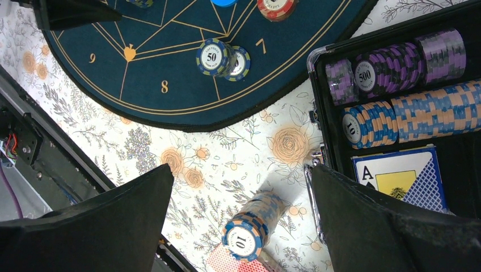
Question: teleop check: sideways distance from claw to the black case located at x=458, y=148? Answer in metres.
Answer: From here, 0.181 metres right.

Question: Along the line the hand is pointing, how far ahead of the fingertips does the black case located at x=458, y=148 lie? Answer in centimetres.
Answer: 4.2 centimetres ahead.

